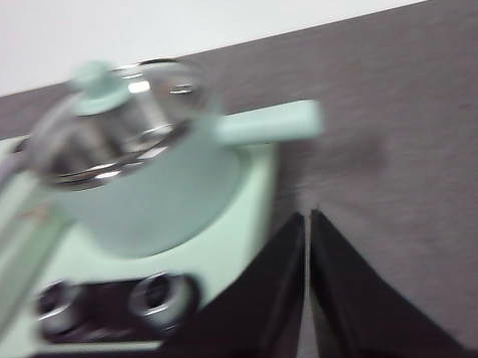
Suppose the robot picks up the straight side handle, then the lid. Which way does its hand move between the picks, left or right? Left.
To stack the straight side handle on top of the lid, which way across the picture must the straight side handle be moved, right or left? Left.
